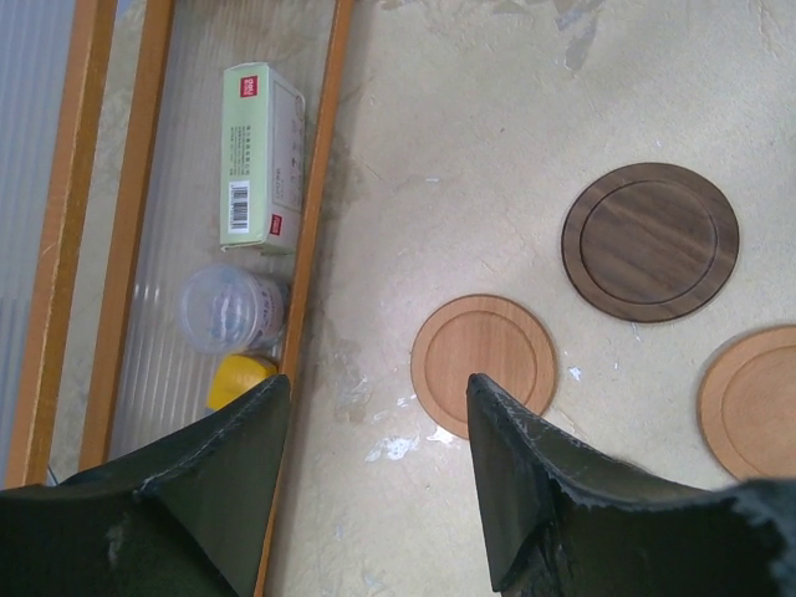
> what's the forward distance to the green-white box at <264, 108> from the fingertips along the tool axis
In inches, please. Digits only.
8.1
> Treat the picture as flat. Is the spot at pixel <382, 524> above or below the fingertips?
below
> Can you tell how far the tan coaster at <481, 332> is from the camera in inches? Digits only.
11.7
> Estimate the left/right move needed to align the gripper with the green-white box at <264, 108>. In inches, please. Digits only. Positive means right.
-3.0
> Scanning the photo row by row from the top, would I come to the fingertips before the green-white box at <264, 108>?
no
